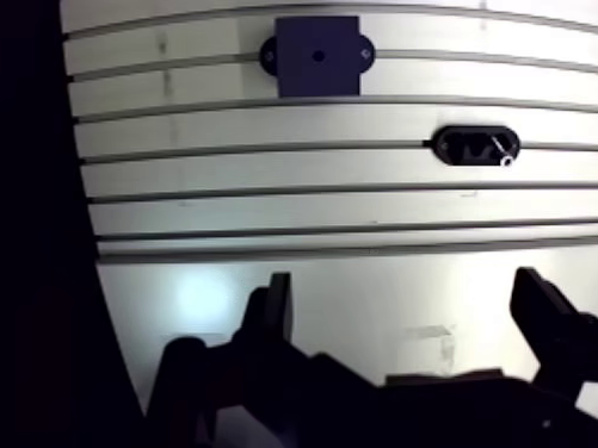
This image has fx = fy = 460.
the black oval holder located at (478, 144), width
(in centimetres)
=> About 4.6 cm.
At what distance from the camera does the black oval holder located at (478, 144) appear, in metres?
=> Looks like 0.479 m.
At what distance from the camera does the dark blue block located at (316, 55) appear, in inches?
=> Around 15.3 in.
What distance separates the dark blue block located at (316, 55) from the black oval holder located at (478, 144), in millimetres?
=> Estimated: 208 mm.
